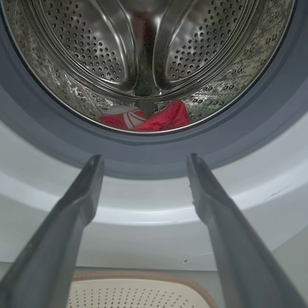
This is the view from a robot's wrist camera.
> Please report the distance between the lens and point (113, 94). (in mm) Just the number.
606
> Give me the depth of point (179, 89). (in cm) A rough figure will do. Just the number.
61
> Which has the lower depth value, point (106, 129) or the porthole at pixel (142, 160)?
porthole at pixel (142, 160)
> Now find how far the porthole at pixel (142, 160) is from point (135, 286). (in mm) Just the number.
235
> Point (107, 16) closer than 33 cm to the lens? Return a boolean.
False
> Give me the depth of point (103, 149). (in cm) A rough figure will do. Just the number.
27
